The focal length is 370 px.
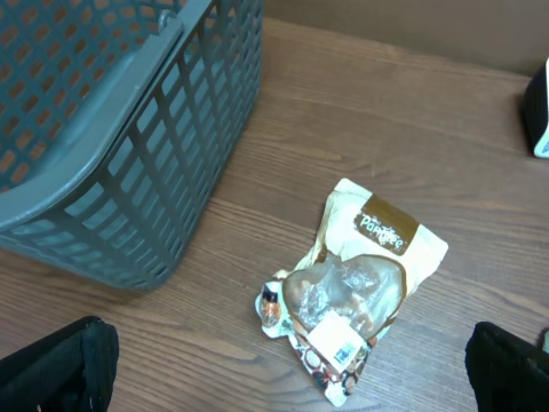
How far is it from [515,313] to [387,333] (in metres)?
0.150

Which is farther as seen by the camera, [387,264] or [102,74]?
[102,74]

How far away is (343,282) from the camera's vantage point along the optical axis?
399 mm

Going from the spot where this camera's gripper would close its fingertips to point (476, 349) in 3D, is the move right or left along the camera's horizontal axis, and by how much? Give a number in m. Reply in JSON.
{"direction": "right", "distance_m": 0.048}

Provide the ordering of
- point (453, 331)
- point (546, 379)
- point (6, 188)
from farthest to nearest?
point (6, 188), point (453, 331), point (546, 379)

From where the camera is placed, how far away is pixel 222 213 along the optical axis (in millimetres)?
485

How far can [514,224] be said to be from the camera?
1.501ft

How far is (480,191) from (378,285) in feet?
0.686

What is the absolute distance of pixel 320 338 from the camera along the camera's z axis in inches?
14.68

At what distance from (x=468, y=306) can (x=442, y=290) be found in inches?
1.28

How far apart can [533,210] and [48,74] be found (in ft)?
2.135

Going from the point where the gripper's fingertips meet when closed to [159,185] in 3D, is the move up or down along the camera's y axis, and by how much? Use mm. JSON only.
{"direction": "up", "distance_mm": 50}

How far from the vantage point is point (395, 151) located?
20.40 inches

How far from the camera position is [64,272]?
45.7 cm

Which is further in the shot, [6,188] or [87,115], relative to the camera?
[87,115]

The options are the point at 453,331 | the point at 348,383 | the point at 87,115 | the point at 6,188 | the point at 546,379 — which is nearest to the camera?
the point at 546,379

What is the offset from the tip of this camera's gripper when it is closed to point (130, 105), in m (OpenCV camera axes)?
(-0.087, -0.093, 0.125)

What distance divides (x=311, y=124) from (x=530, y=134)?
31.2 cm

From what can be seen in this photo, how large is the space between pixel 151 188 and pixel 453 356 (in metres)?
0.351

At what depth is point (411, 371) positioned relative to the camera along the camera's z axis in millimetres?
385

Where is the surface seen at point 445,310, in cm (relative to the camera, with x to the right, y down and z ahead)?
(19.4, 11.9, 41.3)

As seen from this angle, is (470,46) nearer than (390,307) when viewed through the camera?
No

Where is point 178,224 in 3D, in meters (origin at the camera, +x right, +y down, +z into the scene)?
(-0.095, 0.019, 0.375)

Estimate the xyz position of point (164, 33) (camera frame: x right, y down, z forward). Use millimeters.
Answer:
(-72, -113, 245)

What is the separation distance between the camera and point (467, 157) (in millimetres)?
509

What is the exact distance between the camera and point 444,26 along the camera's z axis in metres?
0.580

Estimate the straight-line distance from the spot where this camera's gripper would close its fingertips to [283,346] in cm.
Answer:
33.1
